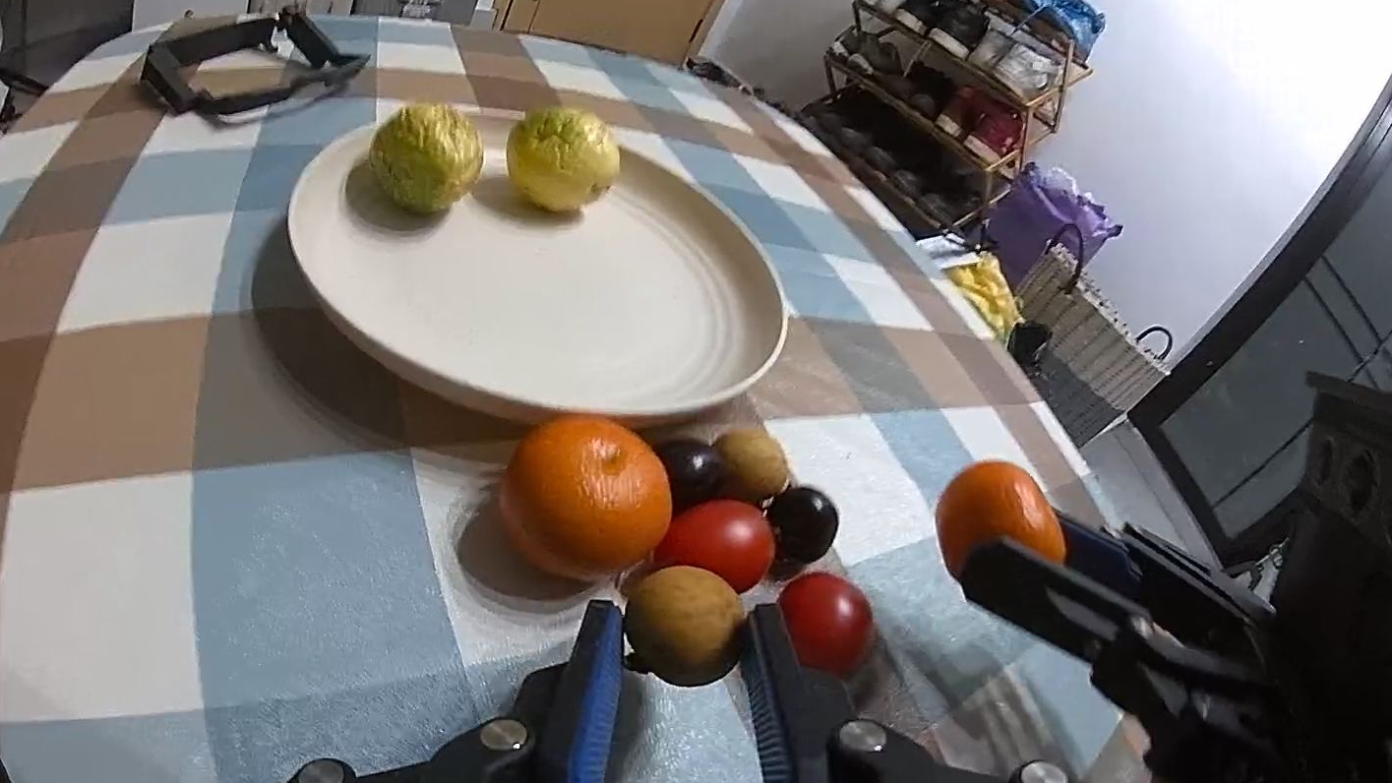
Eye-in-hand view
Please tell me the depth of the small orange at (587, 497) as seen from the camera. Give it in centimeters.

Roughly 13.5 cm.

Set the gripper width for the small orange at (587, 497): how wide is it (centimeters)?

About 4.1 cm, judging by the image.

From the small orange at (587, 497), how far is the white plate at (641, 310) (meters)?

0.124 m or so.

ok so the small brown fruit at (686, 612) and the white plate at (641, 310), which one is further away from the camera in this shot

the white plate

